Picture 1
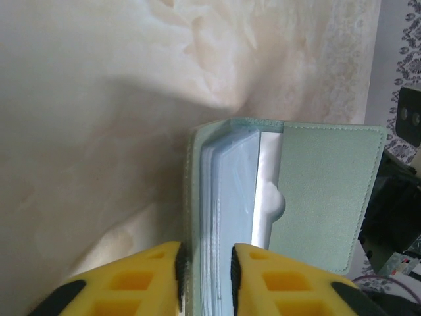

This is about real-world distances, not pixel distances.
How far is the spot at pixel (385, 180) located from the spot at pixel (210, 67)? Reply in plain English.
15.1 cm
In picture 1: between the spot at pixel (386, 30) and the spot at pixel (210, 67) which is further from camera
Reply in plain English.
My answer is the spot at pixel (386, 30).
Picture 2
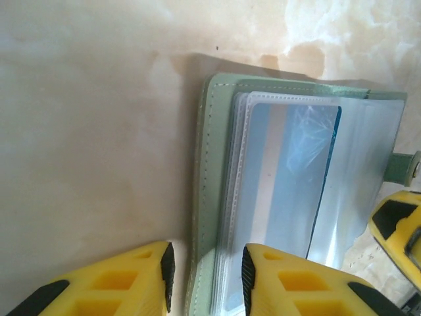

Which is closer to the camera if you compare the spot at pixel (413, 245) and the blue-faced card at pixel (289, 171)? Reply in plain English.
The blue-faced card at pixel (289, 171).
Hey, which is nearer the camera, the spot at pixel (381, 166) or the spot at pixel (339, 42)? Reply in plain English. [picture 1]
Pretty sure it's the spot at pixel (381, 166).
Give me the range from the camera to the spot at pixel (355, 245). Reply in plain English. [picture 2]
Somewhere near 20.1 cm.
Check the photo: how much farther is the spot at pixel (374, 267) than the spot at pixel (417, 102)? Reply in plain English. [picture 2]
About 5.6 cm further away.
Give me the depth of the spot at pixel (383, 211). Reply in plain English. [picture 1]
Its depth is about 19.7 cm.
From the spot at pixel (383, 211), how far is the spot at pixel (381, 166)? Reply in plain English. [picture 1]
roughly 3.5 cm
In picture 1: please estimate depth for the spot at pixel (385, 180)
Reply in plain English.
Around 18.4 cm.
